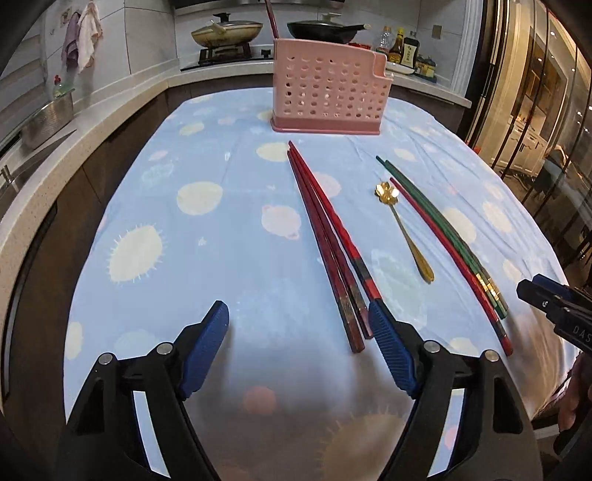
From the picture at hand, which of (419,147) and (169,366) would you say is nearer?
(169,366)

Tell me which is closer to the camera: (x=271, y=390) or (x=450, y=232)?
(x=271, y=390)

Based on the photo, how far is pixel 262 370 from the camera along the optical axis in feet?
0.40

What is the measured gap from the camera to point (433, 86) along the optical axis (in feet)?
2.21

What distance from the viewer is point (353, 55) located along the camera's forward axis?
0.751ft

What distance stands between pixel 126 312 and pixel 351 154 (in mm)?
304

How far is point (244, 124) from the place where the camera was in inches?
12.97

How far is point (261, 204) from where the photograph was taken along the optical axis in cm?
21.0

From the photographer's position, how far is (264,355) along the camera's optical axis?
0.13m

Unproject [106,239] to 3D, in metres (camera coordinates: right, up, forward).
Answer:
(-0.193, 0.001, 0.172)

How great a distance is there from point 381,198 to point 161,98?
0.74 m

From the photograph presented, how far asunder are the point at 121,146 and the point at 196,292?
1.535 ft

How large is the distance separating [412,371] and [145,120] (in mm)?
715

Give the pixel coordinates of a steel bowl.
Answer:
(48,118)

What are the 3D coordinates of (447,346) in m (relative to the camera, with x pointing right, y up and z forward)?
(0.113, -0.079, 0.129)

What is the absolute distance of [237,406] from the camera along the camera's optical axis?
0.342ft

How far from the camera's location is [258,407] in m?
0.10

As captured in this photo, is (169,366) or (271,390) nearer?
(169,366)

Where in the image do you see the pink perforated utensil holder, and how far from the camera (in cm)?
(328,93), 27.5 cm
